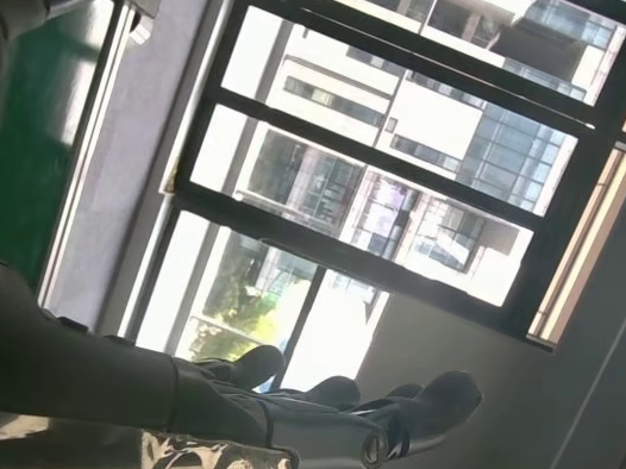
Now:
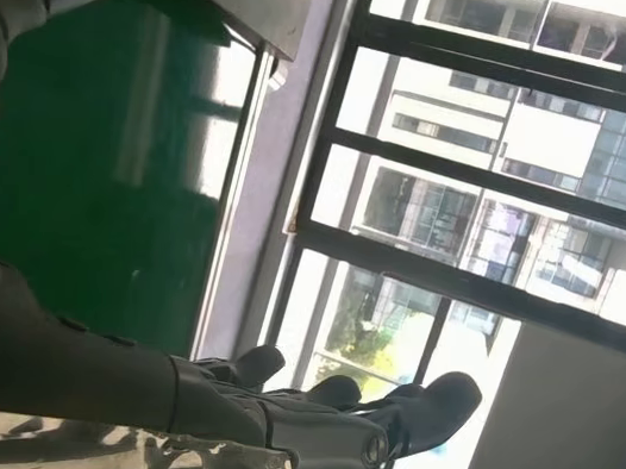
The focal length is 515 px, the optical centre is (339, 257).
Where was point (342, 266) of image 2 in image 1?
[223, 230]
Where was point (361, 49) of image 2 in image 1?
[251, 8]
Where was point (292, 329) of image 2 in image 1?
[166, 291]
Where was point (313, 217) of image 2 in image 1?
[193, 178]
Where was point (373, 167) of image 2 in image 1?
[260, 132]
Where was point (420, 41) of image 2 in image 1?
[313, 8]
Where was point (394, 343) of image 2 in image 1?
[277, 309]
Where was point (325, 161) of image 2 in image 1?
[208, 121]
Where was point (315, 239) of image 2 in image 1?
[195, 202]
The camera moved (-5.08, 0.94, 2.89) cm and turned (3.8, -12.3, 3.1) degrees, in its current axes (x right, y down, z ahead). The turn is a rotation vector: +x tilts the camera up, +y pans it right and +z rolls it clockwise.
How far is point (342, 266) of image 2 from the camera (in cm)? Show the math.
Match in image 1: (223, 230)
Lens distortion: small
Without the rotation = (223, 230) rotated by (-3.8, 12.3, -3.1) degrees = (335, 268)
Parallax in x = 335 - 342 = -7 px, too small to triangulate
Depth ≈ 286.6 cm
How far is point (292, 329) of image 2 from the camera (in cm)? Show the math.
Match in image 1: (166, 291)
Lens distortion: small
Without the rotation = (166, 291) rotated by (-3.8, 12.3, -3.1) degrees = (285, 329)
Parallax in x = 285 - 292 = -7 px, too small to triangulate
Depth ≈ 298.0 cm
